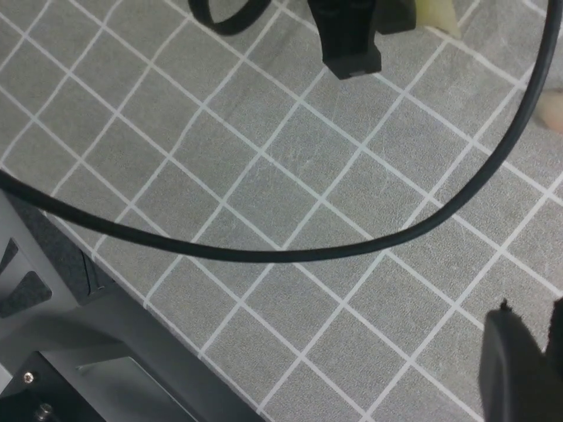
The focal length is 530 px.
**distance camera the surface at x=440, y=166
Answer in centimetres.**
29.4 centimetres

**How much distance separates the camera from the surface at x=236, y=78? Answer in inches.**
13.3 inches

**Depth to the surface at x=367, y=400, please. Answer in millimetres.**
292 millimetres

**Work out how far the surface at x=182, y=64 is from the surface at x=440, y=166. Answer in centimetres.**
17.7 centimetres

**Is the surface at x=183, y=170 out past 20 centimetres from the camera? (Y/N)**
Y

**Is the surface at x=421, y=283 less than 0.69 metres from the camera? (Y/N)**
Y

